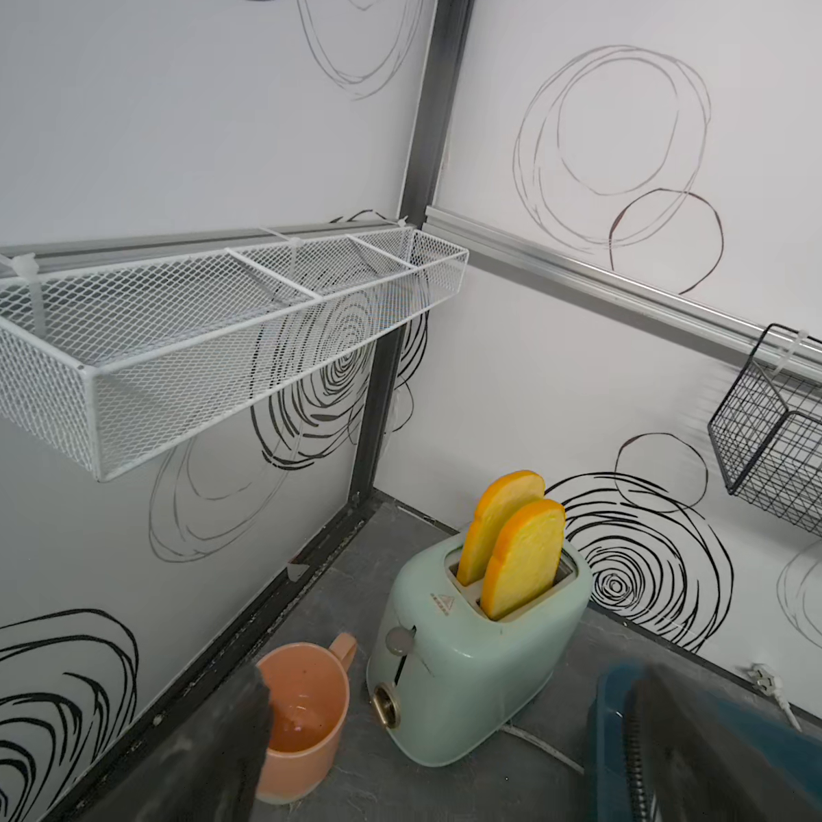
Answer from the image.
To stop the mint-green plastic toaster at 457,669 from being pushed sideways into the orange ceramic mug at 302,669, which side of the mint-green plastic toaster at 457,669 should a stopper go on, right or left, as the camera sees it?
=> Left.
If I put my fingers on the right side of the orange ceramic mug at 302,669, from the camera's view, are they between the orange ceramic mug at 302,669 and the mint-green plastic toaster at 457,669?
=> Yes.
